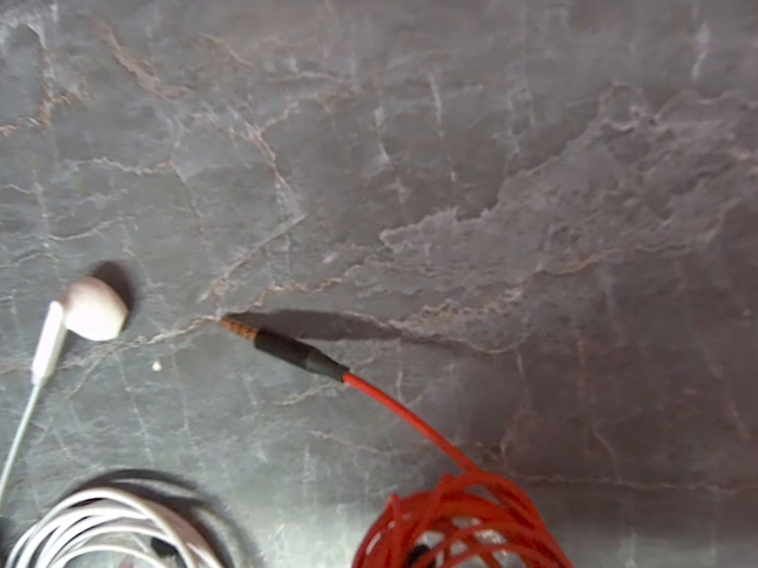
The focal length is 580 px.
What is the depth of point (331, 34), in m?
0.150
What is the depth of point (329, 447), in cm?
15.2
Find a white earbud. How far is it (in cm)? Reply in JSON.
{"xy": [89, 311], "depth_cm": 15.1}
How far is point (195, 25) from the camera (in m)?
0.155
